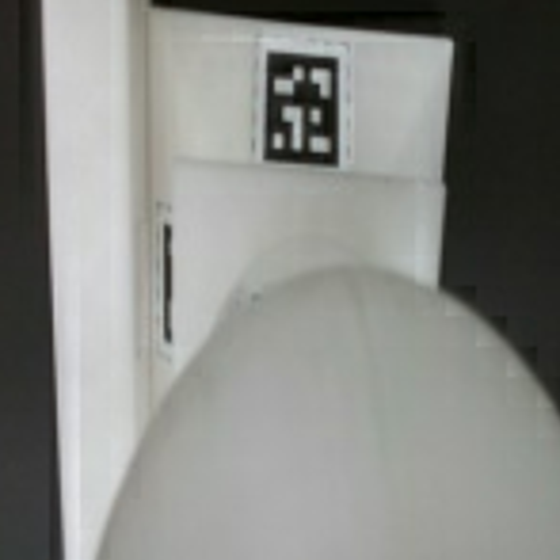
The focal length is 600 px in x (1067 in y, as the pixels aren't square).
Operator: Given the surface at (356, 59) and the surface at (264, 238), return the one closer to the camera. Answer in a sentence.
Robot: From the camera's viewpoint, the closer of the surface at (356, 59) and the surface at (264, 238) is the surface at (264, 238).
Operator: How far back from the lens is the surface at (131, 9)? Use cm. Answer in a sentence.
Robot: From where the picture was taken, the surface at (131, 9) is about 15.1 cm away.
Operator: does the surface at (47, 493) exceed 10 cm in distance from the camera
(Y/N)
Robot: Y.
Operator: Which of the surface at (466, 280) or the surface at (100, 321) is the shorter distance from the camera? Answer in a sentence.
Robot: In the depth comparison of the surface at (466, 280) and the surface at (100, 321), the closer one is the surface at (100, 321).
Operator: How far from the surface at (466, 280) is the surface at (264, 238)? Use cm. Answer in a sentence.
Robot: As the crow flies, the surface at (264, 238) to the surface at (466, 280) is 9.2 cm.
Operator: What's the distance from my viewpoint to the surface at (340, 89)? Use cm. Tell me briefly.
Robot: The depth of the surface at (340, 89) is 16.7 cm.
